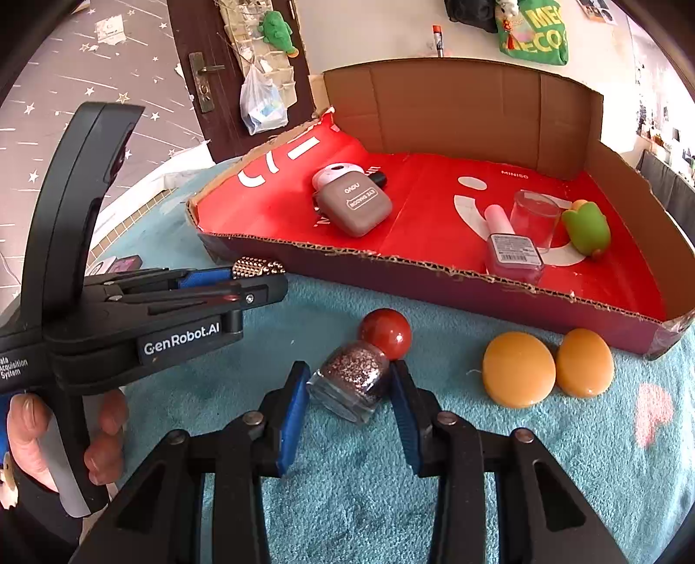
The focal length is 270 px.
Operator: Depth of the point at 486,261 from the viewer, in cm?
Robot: 15.3 cm.
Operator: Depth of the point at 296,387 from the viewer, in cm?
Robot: 9.6 cm.
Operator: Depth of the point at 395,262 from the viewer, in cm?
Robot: 11.8 cm.
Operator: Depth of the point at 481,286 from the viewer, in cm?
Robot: 10.8 cm.
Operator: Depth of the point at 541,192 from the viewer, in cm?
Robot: 22.0 cm.
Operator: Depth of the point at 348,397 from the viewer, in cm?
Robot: 9.8 cm.
